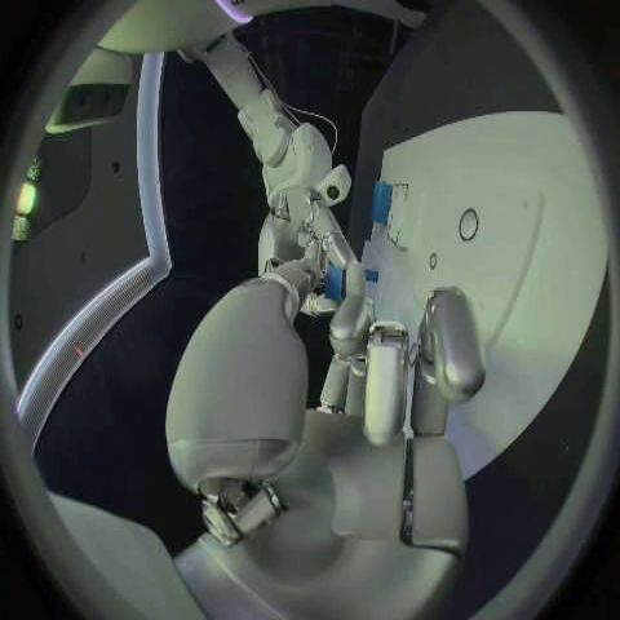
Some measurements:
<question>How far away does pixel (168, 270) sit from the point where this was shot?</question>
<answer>From where the picture was taken, pixel (168, 270) is about 117.5cm away.</answer>
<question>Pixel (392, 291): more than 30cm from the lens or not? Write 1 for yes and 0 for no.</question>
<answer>0</answer>
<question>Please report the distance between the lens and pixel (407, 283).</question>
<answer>The camera's distance to pixel (407, 283) comes out to 20.5cm.</answer>
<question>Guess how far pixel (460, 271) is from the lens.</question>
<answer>Seen from the camera, pixel (460, 271) lies at a depth of 11.1cm.</answer>
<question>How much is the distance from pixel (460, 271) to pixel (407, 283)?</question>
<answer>In the real scene, pixel (460, 271) and pixel (407, 283) are separated by 9.5cm, point to point.</answer>
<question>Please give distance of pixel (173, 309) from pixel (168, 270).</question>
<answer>Pixel (173, 309) and pixel (168, 270) are 42.7cm apart.</answer>
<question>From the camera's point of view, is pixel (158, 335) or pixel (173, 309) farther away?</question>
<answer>Comparing pixel (173, 309) with pixel (158, 335), the object at greater depth is pixel (173, 309).</answer>
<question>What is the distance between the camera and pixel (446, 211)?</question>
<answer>The camera sees pixel (446, 211) at a depth of 12.7cm.</answer>
